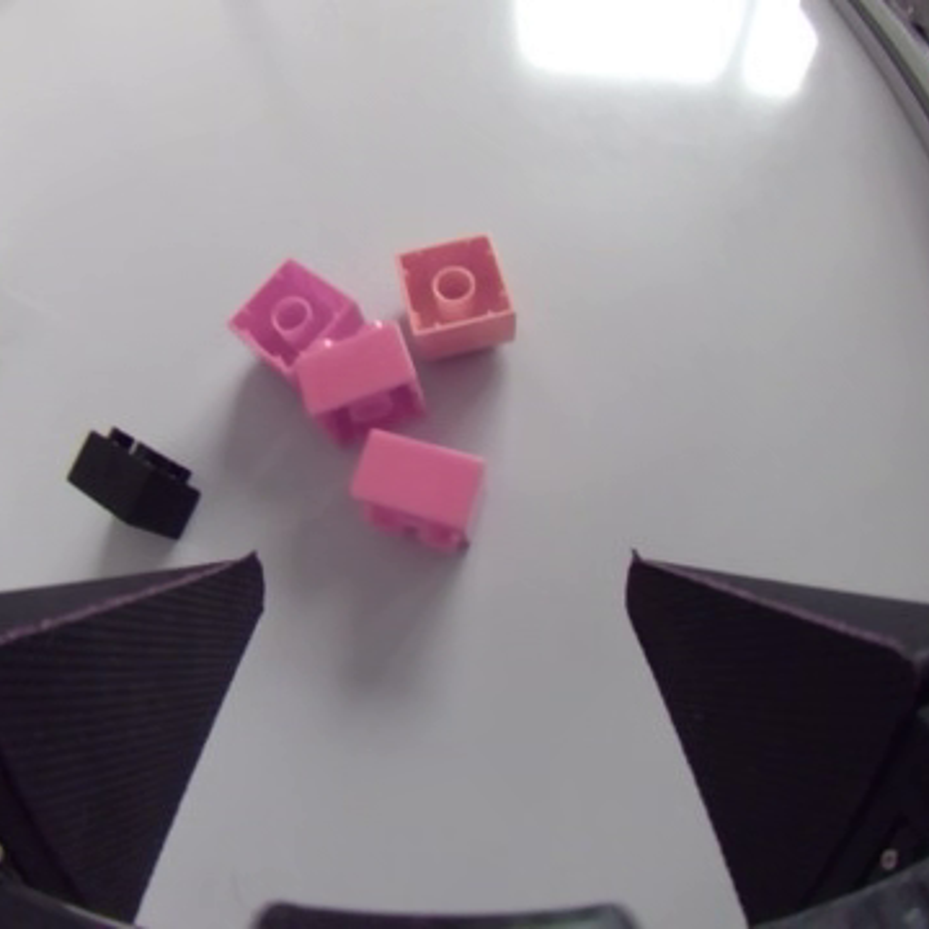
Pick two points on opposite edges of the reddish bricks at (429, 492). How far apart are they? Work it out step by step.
True size ≈ 3.3 cm
Opposite edges: (354, 471), (478, 506)
Size in the image = √((478 − 354)² + (506 − 471)²) = 129 px
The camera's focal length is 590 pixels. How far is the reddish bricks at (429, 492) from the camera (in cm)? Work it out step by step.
Distance from the camera = focal length × true size ÷ size in the image = 590 × 3.3 ÷ 129 = 15.1 cm
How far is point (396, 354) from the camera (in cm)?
16.1
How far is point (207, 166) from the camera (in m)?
0.238
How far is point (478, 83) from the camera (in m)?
0.238
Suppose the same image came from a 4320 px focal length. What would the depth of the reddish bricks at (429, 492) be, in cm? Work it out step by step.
Distance from the camera = focal length × true size ÷ size in the image = 4320 × 3.3 ÷ 129 = 110.5 cm
